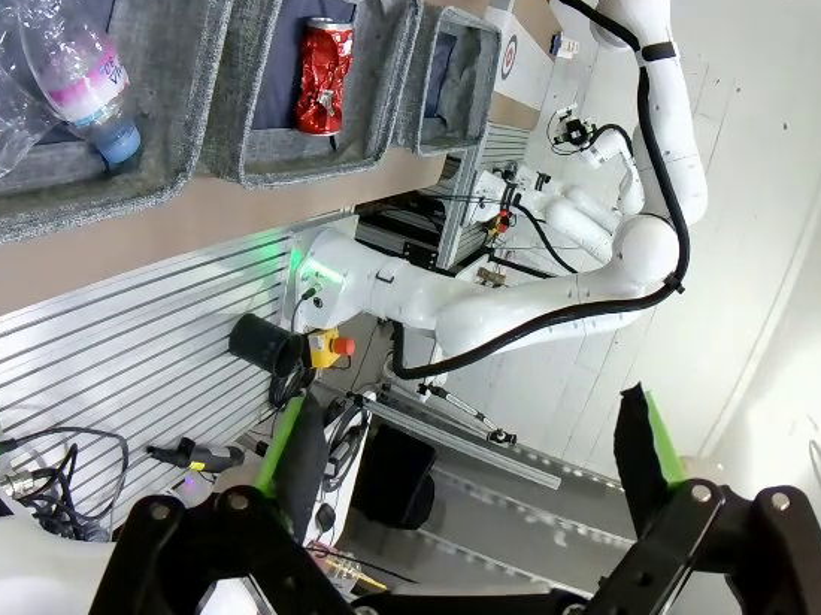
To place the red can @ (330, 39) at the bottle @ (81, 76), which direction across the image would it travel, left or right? Left
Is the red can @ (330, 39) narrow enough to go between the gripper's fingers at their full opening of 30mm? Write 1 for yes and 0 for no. 0
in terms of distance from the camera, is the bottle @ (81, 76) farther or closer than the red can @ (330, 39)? Closer
